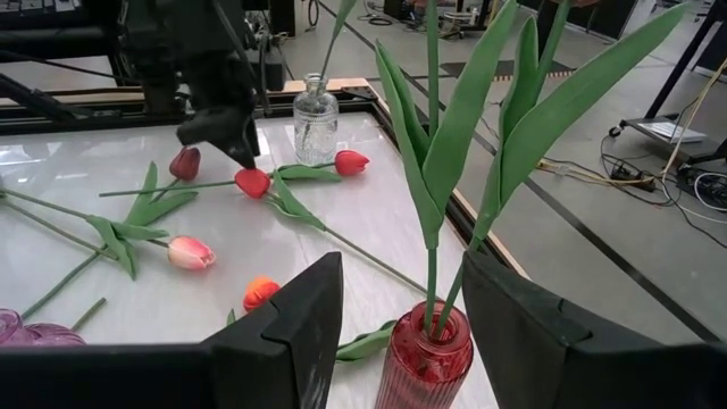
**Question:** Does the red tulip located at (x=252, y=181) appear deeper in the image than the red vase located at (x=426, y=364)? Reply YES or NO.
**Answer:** YES.

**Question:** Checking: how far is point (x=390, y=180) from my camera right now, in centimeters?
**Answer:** 56 centimeters.

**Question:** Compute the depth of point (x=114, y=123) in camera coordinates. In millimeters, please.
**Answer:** 593 millimeters.

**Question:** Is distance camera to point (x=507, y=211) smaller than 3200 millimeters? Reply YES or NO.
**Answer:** YES.

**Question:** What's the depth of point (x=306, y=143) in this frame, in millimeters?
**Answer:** 542 millimeters.

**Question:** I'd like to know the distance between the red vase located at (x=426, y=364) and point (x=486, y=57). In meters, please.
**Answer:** 0.16 meters.

